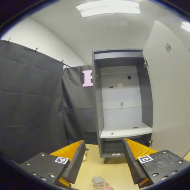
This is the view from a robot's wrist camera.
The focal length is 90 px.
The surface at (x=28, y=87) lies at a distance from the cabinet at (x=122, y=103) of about 108.9cm.
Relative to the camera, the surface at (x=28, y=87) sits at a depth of 79.8cm.
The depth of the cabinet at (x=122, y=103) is 76.3cm.
